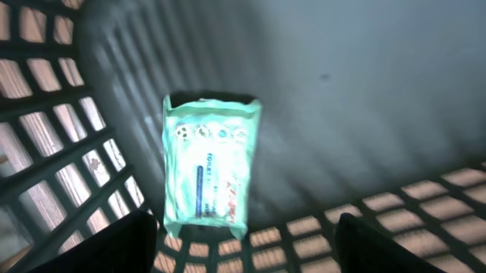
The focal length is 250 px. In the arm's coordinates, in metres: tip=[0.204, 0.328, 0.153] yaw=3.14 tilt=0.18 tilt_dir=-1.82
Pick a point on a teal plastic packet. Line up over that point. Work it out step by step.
Teal plastic packet: at (209, 125)
Where the gripper would land: (237, 139)
Error right in the picture ≈ -0.022 m
Error up in the picture ≈ 0.012 m
Picture right, in the arm's axes = (cos(yaw), sin(yaw)) = (cos(3.14), sin(3.14)) = (-1.000, 0.002)
Picture up, in the arm's axes = (-sin(yaw), cos(yaw)) = (-0.002, -1.000)
Move = error right × picture right + error up × picture up = -0.022 × (-1.000, 0.002) + 0.012 × (-0.002, -1.000) = (0.022, -0.012) m
Goal = tip + move = (0.204, 0.328) + (0.022, -0.012) = (0.226, 0.316) m
Length of the move = √(0.022² + (-0.012)²) = 0.025 m
Lined up to begin with (within 0.02 m)? 0.025 ≥ 0.02, so no
